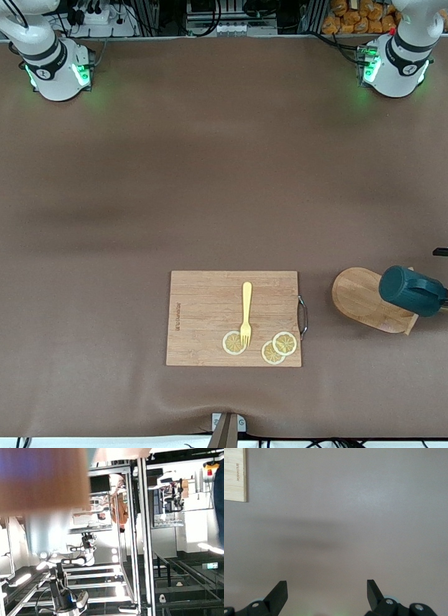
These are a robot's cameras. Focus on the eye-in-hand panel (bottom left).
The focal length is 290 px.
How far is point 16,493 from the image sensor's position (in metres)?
0.106

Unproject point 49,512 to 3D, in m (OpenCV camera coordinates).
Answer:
(-0.024, -0.007, 0.110)

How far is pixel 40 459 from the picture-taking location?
0.106 m

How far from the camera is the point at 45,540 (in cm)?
13.9

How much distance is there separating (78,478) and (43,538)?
42mm

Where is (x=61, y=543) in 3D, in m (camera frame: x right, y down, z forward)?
(-0.026, 0.006, 0.150)

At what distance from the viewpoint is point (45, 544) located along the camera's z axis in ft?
0.465

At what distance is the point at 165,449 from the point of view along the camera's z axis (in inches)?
63.12

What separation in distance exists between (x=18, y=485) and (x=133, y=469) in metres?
2.166

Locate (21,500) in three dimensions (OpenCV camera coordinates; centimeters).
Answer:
(-3.4, -1.2, 10.6)

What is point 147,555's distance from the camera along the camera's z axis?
1.774m

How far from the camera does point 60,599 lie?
3.970 ft

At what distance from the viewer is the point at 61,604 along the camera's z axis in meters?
1.211

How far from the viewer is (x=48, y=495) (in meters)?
0.108
